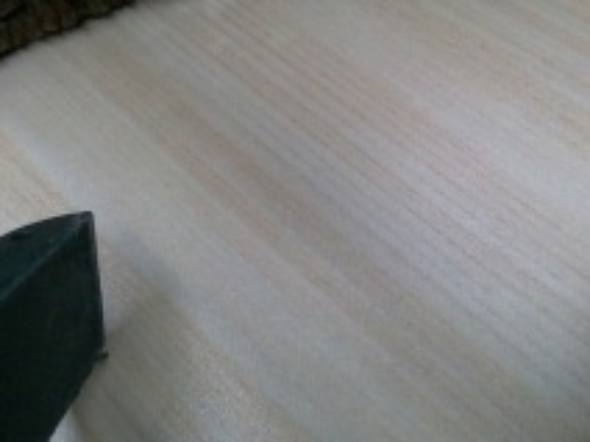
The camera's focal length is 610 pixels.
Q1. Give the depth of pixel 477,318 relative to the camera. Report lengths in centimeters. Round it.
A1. 10

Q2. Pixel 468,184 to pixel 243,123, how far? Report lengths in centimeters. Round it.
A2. 4

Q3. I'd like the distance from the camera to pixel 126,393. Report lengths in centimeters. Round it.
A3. 10

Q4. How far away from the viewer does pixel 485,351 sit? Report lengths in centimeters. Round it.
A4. 10

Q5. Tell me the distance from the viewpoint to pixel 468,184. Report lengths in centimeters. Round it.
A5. 11

